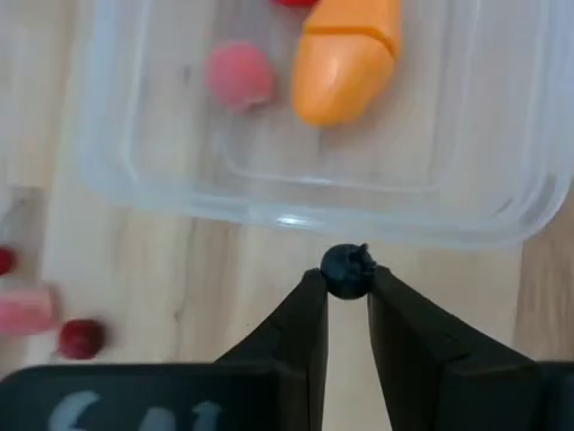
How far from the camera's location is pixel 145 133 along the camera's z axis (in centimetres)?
22.4

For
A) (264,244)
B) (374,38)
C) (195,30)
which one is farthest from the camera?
(195,30)

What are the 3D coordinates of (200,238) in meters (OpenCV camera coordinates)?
(-0.046, 0.012, 0.210)

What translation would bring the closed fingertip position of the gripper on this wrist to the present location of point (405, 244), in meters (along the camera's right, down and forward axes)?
(0.039, -0.007, 0.070)

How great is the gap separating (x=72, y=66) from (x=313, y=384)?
0.255 m

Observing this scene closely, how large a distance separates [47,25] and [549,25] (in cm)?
28.4

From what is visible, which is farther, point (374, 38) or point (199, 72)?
point (199, 72)

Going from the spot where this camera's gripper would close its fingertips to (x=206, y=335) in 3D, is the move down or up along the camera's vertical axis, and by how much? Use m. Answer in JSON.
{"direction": "down", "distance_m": 0.043}

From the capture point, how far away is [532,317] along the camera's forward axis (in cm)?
16.1

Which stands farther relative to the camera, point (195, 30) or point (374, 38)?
point (195, 30)

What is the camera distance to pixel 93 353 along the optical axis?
21.1cm

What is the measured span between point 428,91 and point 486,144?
0.036 m

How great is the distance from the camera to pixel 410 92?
18.3 cm

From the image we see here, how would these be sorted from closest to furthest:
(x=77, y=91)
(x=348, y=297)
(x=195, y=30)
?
(x=348, y=297) → (x=195, y=30) → (x=77, y=91)

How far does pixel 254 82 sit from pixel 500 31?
116 millimetres

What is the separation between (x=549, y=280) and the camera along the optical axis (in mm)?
160

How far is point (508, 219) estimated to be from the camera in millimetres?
166

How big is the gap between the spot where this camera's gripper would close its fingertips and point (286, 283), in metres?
0.088

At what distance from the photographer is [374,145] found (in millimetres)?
186

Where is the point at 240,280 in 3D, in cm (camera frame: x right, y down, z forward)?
(-2.3, 3.4, 20.1)

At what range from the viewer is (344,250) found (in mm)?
103

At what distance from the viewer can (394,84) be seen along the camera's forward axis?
18.5 centimetres

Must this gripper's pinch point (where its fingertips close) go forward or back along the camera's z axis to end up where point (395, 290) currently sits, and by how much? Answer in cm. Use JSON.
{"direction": "back", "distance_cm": 2.0}

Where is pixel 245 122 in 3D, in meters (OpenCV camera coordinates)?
(-0.021, -0.049, 0.207)

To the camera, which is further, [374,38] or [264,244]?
[264,244]

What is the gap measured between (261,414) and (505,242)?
0.536 ft

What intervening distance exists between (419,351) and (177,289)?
168 millimetres
